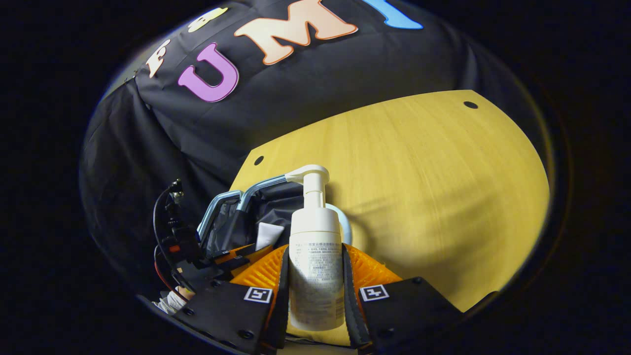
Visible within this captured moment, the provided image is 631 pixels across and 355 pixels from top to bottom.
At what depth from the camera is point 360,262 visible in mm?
106

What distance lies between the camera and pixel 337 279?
10.1 cm

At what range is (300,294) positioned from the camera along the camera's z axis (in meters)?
0.093

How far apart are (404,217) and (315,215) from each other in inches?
6.66

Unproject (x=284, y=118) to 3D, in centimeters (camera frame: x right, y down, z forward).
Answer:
(-14.8, -34.3, 69.0)

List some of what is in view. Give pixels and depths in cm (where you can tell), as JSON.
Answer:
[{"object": "tube", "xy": [268, 233]}, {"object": "wooden table", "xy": [419, 172]}, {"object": "white pump bottle", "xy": [316, 236], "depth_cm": 12.0}, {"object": "suitcase", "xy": [262, 187]}]

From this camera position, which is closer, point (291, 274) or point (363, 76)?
point (291, 274)

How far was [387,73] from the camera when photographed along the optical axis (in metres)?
0.414

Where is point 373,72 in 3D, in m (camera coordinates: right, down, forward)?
(0.220, -0.469, 0.426)

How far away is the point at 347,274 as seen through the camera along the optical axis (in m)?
0.090

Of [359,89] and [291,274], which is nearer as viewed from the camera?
[291,274]

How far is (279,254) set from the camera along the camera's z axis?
0.120 meters

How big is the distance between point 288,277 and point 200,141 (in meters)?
1.147

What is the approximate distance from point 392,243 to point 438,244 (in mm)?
77

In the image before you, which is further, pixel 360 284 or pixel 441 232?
pixel 441 232

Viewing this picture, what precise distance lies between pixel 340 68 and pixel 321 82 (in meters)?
0.104

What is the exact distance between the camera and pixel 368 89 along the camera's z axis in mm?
500

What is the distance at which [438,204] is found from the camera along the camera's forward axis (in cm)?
19.7
